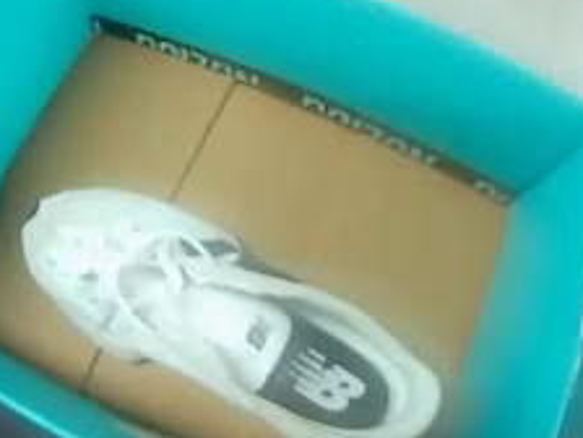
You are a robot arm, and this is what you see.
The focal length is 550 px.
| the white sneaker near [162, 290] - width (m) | 0.074 |
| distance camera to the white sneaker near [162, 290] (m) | 0.308 |
